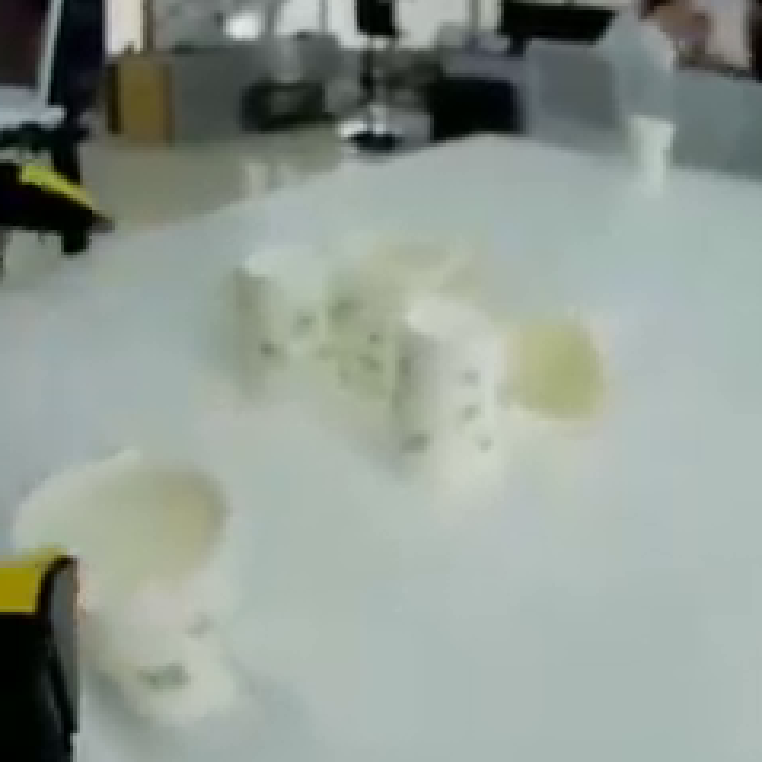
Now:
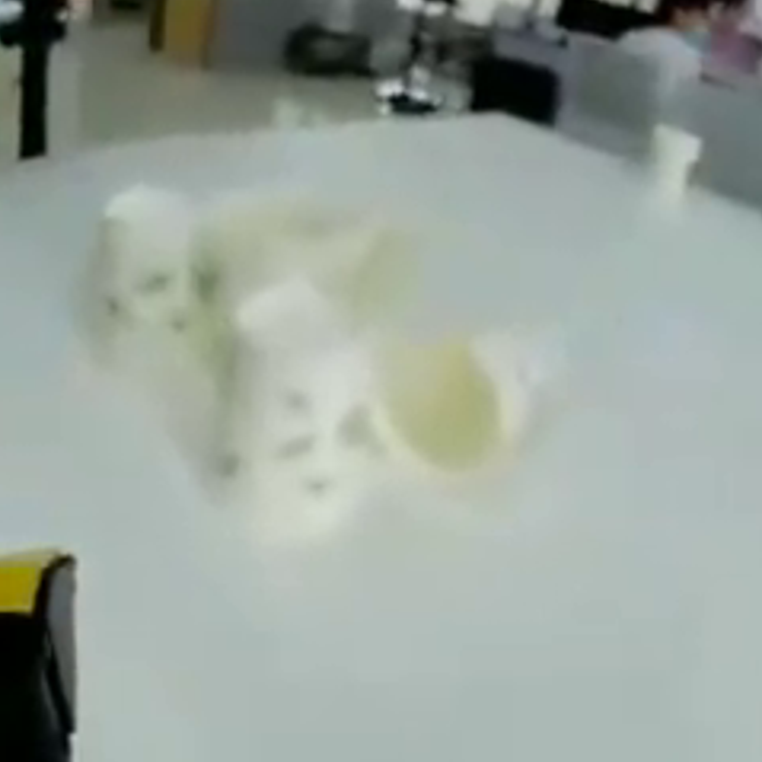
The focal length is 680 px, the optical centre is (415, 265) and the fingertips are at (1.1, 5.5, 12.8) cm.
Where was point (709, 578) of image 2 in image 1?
out of view
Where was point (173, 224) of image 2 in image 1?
[311, 270]
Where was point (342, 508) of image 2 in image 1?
[502, 462]
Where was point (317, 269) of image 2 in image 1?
[428, 285]
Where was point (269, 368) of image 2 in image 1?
[443, 357]
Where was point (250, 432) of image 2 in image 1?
[431, 412]
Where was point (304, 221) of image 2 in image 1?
[407, 247]
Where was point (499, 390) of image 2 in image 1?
[596, 348]
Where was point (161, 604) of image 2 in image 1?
[391, 561]
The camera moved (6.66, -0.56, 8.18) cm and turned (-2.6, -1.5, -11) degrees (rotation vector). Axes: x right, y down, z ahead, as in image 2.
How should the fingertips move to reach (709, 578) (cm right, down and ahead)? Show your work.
Same point in image 1: out of view, so can't triangulate
Estimated depth ≈ 27.2 cm
Right of the camera ≈ 13.7 cm
Down from the camera ≈ 14.7 cm
From the fingertips = (right, down, depth) - fingertips = (13.7, 14.7, 27.2) - (1.1, 5.5, 12.8) = (12.6, 9.2, 14.4) cm
Would the fingertips close on that exact spot? no
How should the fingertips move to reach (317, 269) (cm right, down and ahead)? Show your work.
Same point in image 1: (428, 285)
Lens distortion: small
With the camera's turn undone = (428, 285) rotated by (2.6, 1.5, 11) degrees = (445, 258)
Parallax in x = 445 - 317 = 128 px
Pixels from centre = 445 - 415 = 30 px
Depth = (focal length × move right - pixels from centre × move ahead) / parallax = (680 × 6.66 - 30 × 8.18) / 128 = (4528.8 - 245.4) / 128 = 4283.4 / 128 = 33.5 cm
Right of the camera = (x - centre x) × depth / focal length = (317 - 415) × 33.5 / 680 = -4.8 cm
Down from the camera = (y - centre y) × depth / focal length = (269 - 265) × 33.5 / 680 = 0.2 cm
From the fingertips = (right, down, depth) - fingertips = (-4.8, 0.2, 33.5) - (1.1, 5.5, 12.8) = (-5.9, -5.3, 20.7) cm
Would the fingertips close on that exact spot? no
